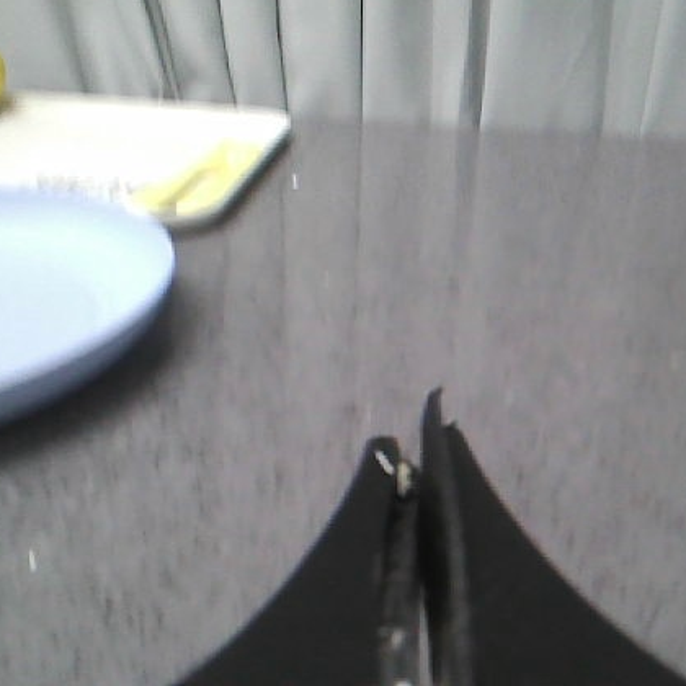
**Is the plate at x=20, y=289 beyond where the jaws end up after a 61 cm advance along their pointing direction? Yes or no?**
no

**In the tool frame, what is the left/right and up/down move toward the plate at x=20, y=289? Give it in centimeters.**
19.2 left and 7.6 down

